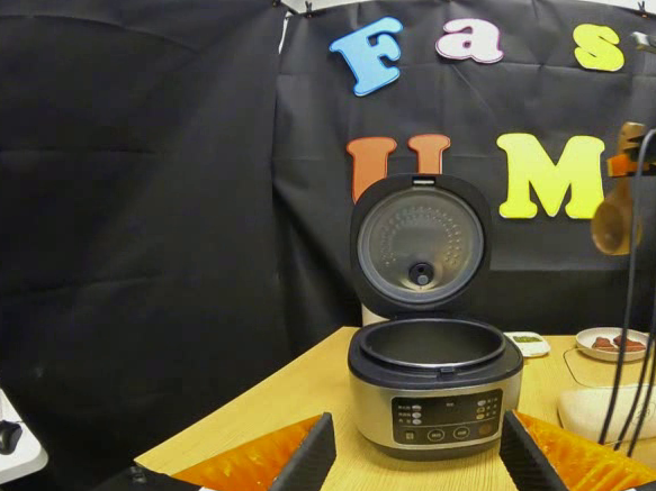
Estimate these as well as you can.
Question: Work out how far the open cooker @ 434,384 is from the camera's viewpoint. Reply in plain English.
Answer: The distance from the camera to the open cooker @ 434,384 comes out to 13.1 inches.

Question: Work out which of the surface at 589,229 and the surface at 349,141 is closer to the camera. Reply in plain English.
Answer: Out of the surface at 589,229 and the surface at 349,141, closest to the camera is the surface at 589,229.

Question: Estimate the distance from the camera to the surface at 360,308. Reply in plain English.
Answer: The distance from the camera to the surface at 360,308 is 43.0 inches.

